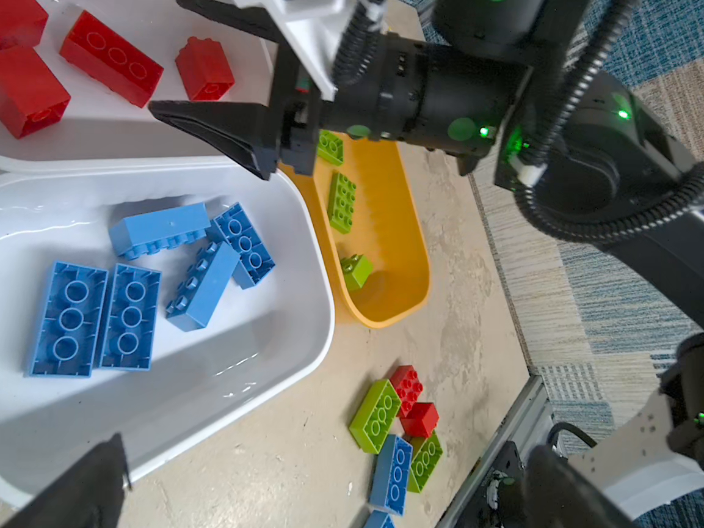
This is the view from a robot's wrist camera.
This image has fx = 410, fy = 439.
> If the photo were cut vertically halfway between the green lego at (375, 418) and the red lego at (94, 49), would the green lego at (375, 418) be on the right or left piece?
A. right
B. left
A. right
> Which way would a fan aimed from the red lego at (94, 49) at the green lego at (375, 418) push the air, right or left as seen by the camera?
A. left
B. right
B. right
